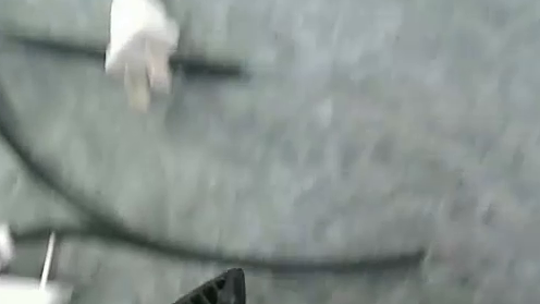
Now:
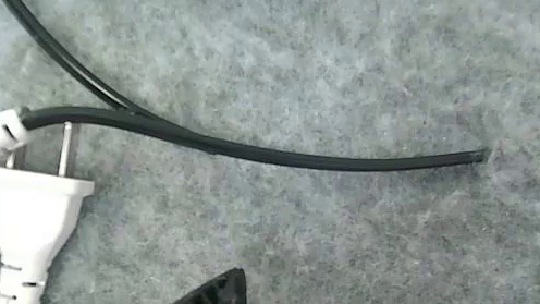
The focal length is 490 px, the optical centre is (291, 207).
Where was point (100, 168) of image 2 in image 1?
[78, 279]
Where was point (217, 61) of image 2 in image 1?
[185, 183]
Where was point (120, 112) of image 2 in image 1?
[99, 228]
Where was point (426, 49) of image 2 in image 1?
[364, 168]
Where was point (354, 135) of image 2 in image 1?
[308, 240]
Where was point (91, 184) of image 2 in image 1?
[70, 288]
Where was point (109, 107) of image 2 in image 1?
[89, 224]
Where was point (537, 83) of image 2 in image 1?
[460, 193]
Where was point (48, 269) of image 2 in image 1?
out of view
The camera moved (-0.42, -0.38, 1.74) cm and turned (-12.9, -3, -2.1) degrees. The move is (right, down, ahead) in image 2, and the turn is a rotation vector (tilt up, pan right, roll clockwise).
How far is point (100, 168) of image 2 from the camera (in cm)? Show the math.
In image 1: (78, 279)
Lens distortion: small
Without the rotation = (78, 279) rotated by (12.9, 3, 2.1) degrees = (109, 161)
Shift in x = 109 - 100 = 9 px, too small to triangulate
Estimated depth ≈ 12.9 cm
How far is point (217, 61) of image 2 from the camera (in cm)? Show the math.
In image 1: (185, 183)
Lens distortion: small
Without the rotation = (185, 183) rotated by (12.9, 3, 2.1) degrees = (211, 66)
Shift in x = 211 - 217 = -6 px, too small to triangulate
Estimated depth ≈ 13.5 cm
